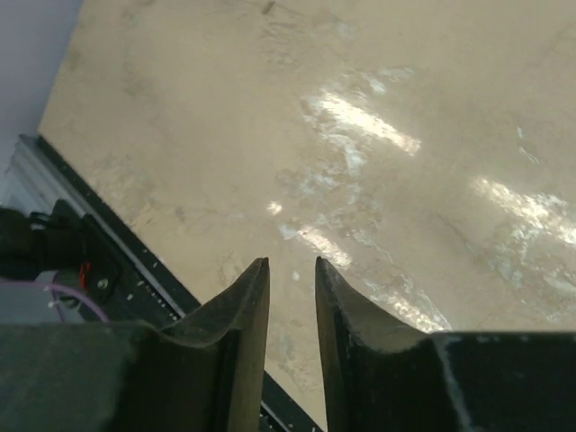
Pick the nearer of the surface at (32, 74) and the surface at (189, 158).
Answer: surface at (189, 158)
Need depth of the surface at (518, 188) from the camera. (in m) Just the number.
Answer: 0.276
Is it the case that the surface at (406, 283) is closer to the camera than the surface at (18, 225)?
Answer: yes
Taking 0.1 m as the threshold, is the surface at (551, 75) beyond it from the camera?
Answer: yes
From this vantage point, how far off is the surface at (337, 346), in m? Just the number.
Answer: 0.077
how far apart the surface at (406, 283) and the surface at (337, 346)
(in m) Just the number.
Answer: 0.256
